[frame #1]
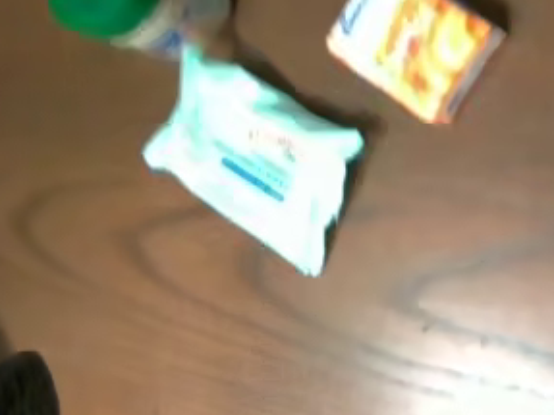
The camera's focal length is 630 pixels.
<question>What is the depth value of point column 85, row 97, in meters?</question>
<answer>0.439</answer>
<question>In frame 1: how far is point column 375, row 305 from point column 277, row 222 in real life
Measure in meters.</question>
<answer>0.068</answer>
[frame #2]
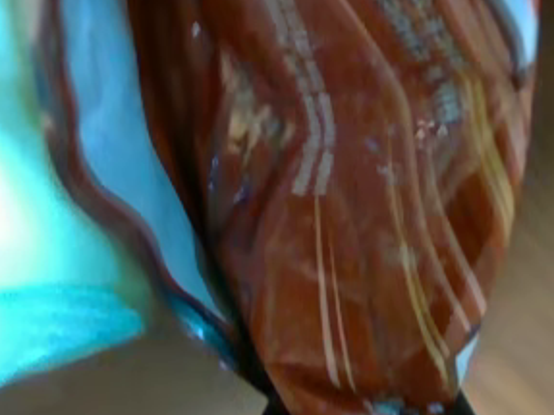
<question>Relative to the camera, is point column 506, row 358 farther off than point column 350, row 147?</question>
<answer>Yep</answer>
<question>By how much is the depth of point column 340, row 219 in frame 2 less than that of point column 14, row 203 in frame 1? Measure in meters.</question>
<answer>0.416</answer>
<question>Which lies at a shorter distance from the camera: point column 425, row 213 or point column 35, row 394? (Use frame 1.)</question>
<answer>point column 35, row 394</answer>
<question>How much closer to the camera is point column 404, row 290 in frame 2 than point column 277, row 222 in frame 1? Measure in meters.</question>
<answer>0.270</answer>
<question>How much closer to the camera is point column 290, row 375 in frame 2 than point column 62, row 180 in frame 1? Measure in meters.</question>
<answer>0.384</answer>
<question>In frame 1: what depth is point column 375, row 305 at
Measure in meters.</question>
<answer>0.330</answer>
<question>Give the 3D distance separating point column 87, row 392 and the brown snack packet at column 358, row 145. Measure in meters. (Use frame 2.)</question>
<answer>0.058</answer>
